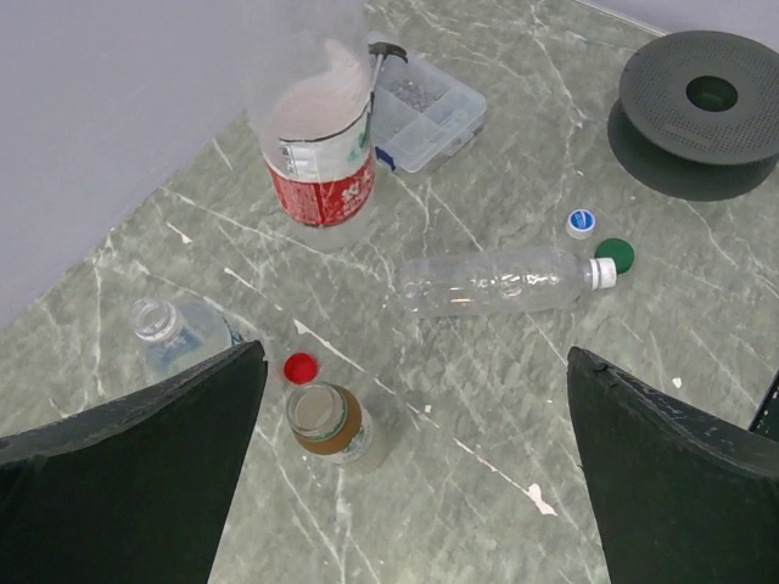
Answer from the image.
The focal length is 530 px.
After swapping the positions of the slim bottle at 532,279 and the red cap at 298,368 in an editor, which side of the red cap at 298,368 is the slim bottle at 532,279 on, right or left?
left

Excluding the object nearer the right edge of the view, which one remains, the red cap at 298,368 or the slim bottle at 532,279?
the red cap

